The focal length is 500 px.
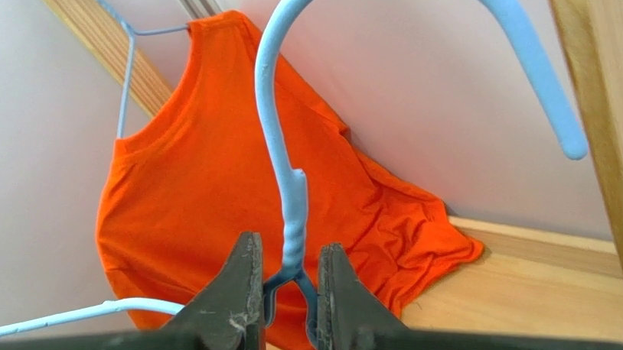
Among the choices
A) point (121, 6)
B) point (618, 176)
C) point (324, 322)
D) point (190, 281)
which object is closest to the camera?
point (324, 322)

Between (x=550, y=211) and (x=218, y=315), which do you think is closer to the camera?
(x=218, y=315)

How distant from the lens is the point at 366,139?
0.71m

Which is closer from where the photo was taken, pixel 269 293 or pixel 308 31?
pixel 269 293

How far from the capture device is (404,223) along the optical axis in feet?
2.32

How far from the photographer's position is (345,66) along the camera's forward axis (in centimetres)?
62.2

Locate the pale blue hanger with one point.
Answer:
(288, 206)

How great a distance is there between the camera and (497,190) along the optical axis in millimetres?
612

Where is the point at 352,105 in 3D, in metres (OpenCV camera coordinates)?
(0.055, -0.094, 0.672)

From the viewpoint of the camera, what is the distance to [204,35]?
1.898 feet

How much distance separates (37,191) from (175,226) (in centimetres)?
23.9

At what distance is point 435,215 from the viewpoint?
0.69 metres

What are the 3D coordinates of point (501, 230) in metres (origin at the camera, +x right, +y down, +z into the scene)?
(0.244, 0.072, 0.634)

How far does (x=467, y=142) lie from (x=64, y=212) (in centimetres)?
50.9

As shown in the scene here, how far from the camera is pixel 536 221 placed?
60.9cm

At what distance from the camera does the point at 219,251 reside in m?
0.53

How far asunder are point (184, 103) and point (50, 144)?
211mm

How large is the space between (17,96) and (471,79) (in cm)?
51.5
